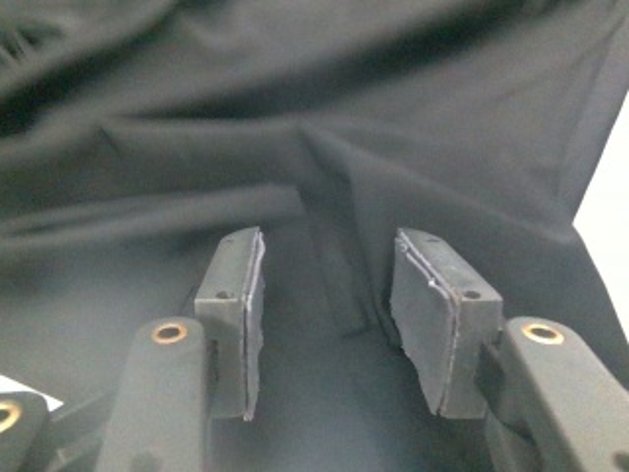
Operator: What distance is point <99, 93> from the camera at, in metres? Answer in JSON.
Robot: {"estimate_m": 0.169}
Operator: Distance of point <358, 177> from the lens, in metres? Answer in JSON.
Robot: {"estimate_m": 0.133}
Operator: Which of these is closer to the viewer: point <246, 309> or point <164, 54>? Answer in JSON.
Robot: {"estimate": "point <246, 309>"}
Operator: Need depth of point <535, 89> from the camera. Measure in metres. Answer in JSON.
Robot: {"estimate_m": 0.158}
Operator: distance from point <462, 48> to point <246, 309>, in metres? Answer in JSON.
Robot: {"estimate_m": 0.143}
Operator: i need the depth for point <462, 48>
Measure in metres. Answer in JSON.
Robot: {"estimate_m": 0.166}
